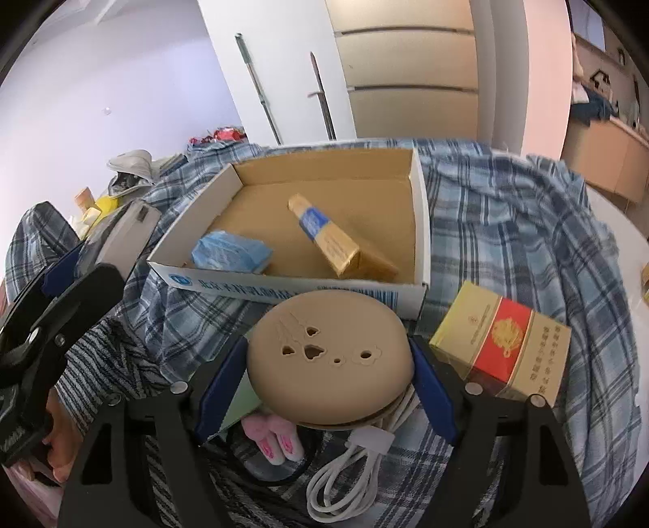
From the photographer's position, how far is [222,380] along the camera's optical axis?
81mm

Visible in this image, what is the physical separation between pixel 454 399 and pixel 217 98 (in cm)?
364.5

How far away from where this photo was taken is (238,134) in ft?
8.670

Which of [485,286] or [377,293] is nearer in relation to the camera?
[377,293]

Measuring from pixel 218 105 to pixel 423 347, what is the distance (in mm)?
3613

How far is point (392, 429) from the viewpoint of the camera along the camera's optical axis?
0.109m

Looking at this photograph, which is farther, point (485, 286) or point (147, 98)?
point (147, 98)

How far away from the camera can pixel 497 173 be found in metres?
0.224

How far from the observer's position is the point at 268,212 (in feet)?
0.894

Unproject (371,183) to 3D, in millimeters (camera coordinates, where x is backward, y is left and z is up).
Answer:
(-268, -54, 99)

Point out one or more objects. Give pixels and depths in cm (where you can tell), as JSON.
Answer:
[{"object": "blue plaid cloth", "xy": [507, 228], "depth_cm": 18.5}, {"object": "grey striped cloth", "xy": [101, 361]}]

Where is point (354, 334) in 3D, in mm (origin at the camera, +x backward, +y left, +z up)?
(-110, -14, -28)

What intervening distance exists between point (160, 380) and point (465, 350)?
20.9 cm

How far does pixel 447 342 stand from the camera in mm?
121

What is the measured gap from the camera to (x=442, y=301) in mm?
165

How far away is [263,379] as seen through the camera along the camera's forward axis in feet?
0.311

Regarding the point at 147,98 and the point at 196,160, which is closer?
the point at 196,160

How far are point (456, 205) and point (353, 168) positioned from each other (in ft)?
0.408
